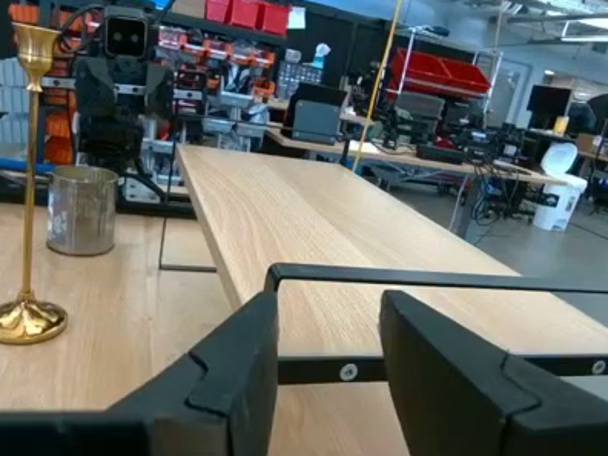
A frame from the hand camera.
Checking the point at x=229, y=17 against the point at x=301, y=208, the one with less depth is the point at x=301, y=208.
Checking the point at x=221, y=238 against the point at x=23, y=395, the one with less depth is the point at x=221, y=238.
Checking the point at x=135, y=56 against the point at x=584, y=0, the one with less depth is the point at x=135, y=56.
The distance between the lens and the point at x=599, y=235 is 509.2 cm.
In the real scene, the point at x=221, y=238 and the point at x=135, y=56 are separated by 35.3 cm, point to point.
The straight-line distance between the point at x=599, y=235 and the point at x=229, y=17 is 448.7 cm.
